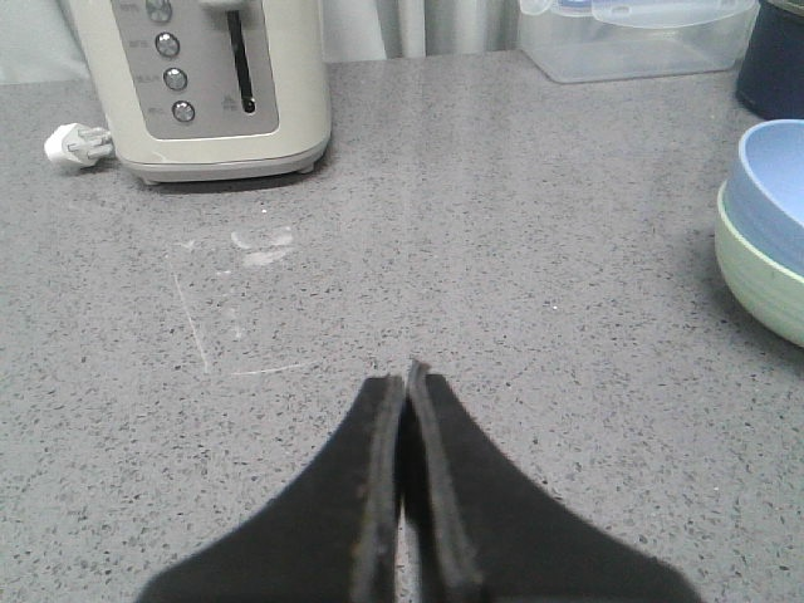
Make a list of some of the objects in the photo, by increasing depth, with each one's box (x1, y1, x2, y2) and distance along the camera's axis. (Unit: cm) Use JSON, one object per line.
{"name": "blue bowl", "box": [725, 119, 804, 275], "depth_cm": 27.3}
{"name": "green bowl", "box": [715, 185, 804, 347], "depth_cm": 27.8}
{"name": "white power plug", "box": [44, 123, 114, 168], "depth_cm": 44.2}
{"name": "dark blue container", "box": [736, 0, 804, 119], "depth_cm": 50.4}
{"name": "clear plastic container", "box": [519, 0, 758, 83], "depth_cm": 55.7}

